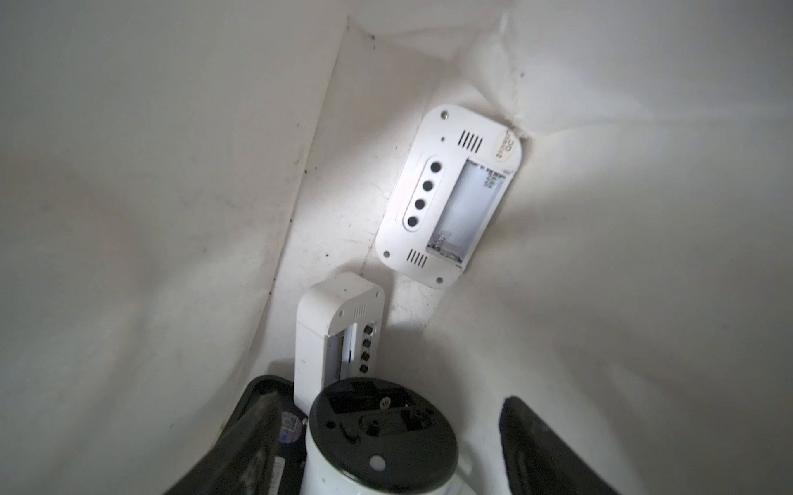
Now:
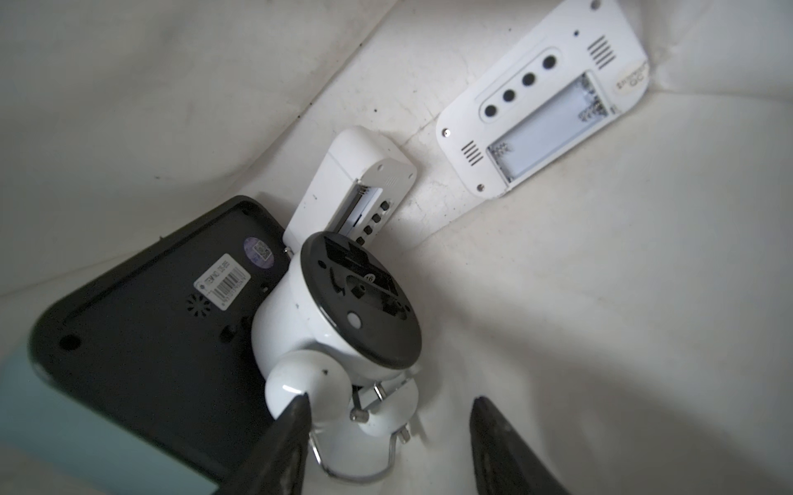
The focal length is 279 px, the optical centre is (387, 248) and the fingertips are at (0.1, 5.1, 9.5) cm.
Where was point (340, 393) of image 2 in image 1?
out of view
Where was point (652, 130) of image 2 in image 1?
[542, 172]
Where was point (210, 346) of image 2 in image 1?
out of view
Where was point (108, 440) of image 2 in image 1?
out of view
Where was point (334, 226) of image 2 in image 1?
[331, 376]
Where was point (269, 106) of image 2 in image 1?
[240, 306]
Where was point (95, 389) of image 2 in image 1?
out of view
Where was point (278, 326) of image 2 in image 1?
out of view
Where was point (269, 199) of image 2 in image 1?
[279, 364]
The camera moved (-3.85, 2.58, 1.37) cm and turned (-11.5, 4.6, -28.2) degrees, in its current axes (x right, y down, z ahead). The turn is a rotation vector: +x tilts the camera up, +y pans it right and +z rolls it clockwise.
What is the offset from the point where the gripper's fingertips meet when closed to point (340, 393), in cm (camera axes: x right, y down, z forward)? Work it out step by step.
In image 1: out of view, so can't triangulate
Depth by eye: about 11.0 cm
Right of the camera: about -1.8 cm
Down from the camera: about 5.3 cm
Offset = (right, down, depth) - fingertips = (-1.8, 5.3, 11.0) - (0.1, 5.1, 9.5) = (-1.9, 0.2, 1.5) cm
Is that point where the fingertips would close? maybe
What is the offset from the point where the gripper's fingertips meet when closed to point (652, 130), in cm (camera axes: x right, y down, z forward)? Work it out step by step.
In image 1: (542, 172)
Lens distortion: small
Corrected for the turn = (542, 172) rotated by (11.5, -4.6, 28.2) degrees = (552, 195)
Parallax in x = 552 - 652 = -100 px
Pixels from centre = 552 - 387 = 165 px
Depth = (focal length * move right - pixels from centre * move ahead) / parallax = (279 * (-3.85) - 165 * 1.37) / (-100) = (-1074.15 - 226.05) / (-100) = -1300.2 / (-100) = 13.0 cm
Right of the camera: about 12.4 cm
Down from the camera: about -5.2 cm
Offset = (right, down, depth) - fingertips = (12.4, -5.2, 13.0) - (0.1, 5.1, 9.5) = (12.3, -10.3, 3.5) cm
Is that point where the fingertips would close? no
